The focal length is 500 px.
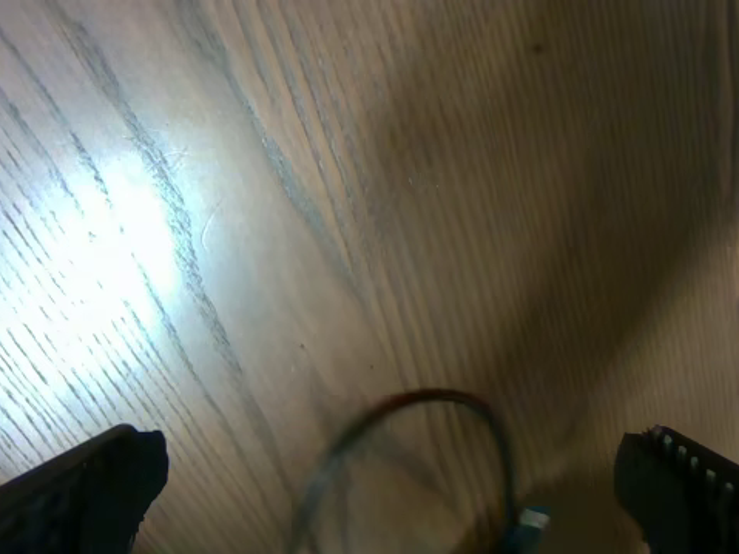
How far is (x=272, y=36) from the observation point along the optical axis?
19.3cm

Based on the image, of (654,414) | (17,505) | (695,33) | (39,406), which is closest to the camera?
(17,505)

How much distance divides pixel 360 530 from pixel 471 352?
124 mm

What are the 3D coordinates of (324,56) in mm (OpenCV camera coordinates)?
(-17, -87, 197)

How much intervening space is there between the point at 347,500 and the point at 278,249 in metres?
0.147

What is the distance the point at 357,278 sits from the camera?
23.0 centimetres

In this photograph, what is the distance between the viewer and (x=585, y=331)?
25.2 cm

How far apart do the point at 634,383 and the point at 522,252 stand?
10.6cm

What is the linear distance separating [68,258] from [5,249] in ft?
0.079

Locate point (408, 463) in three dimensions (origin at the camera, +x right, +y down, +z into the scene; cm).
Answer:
(2.1, 10.1, 26.9)

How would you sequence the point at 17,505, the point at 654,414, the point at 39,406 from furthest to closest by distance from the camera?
the point at 654,414, the point at 39,406, the point at 17,505

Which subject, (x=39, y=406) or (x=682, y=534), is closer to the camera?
(x=682, y=534)

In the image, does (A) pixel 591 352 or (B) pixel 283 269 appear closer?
(B) pixel 283 269

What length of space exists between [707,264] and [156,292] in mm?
266

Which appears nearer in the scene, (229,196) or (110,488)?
(110,488)

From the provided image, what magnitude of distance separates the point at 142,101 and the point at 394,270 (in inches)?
4.85

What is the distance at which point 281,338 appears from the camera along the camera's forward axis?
237 millimetres

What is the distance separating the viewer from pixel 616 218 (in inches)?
9.13

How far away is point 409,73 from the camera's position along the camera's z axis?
0.202 metres

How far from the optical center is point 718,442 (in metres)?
0.287

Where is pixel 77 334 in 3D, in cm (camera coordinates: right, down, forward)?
(-12.9, 2.5, 22.8)

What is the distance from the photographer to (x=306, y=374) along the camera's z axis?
0.804ft

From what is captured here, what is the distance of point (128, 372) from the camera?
0.774 feet
